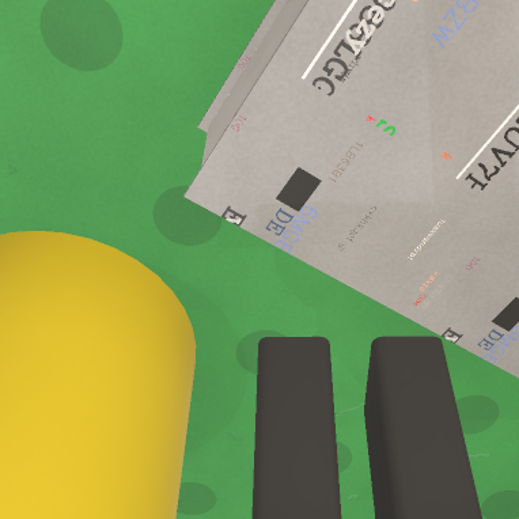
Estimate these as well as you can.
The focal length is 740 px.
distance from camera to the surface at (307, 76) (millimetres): 130
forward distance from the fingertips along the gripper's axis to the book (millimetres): 45
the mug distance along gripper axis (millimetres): 7
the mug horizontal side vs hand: left
